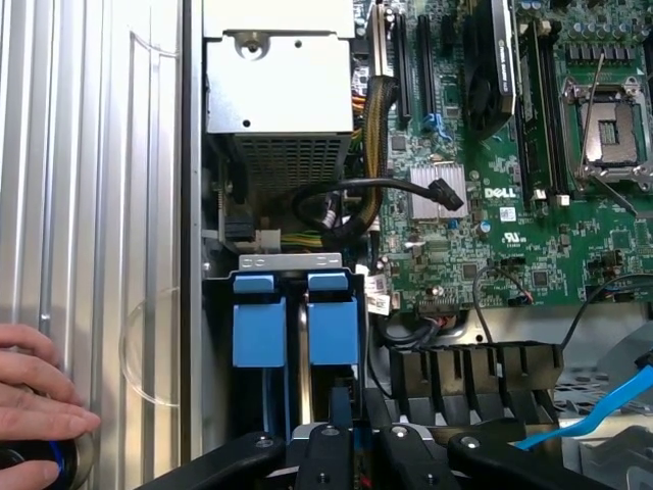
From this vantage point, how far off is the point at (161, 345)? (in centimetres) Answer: around 32.5 cm
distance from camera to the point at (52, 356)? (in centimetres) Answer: around 30.4 cm
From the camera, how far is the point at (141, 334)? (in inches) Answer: around 12.8 in
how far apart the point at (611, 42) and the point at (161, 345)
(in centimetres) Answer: around 47.1 cm
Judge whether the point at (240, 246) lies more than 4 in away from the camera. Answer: yes
